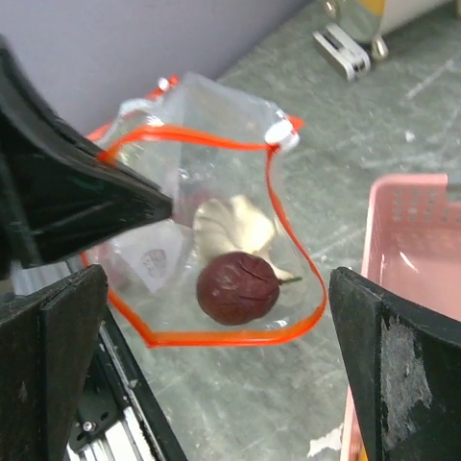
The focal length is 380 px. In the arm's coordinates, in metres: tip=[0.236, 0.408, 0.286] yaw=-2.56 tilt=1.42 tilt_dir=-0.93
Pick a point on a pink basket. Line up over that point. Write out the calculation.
Pink basket: at (453, 256)
Spot straight below the gripper: (327, 374)
Error right in the image ≈ 0.140 m
Error up in the image ≈ 0.104 m
Image right, in the arm's axes = (cos(yaw), sin(yaw)) = (cos(-2.56), sin(-2.56)) = (-0.836, -0.549)
Image up, in the arm's axes = (-sin(yaw), cos(yaw)) = (0.549, -0.836)
Move = error right · image right + error up · image up = 0.140 · (-0.836, -0.549) + 0.104 · (0.549, -0.836) = (-0.060, -0.164) m
Goal = tip + move = (0.236, 0.408) + (-0.060, -0.164) = (0.176, 0.244) m
Distance to move = √((-0.060)² + (-0.164)²) = 0.175 m
Lined up before the move (within 0.02 m)? 0.175 ≥ 0.02, so no
